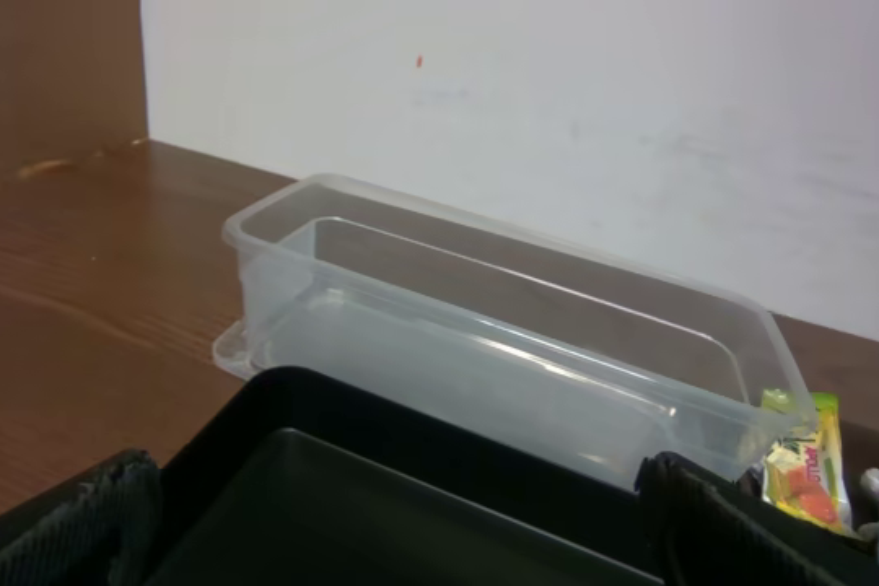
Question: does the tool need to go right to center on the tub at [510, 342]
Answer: yes

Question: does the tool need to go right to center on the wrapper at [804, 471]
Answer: yes

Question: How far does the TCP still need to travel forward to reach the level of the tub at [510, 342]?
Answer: about 15.4 cm

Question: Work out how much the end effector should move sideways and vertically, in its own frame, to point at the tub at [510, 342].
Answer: right by 5.5 cm, then down by 6.5 cm

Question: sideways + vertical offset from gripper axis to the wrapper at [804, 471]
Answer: right by 25.9 cm, then down by 17.6 cm

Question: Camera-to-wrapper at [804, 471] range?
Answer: about 33.3 cm

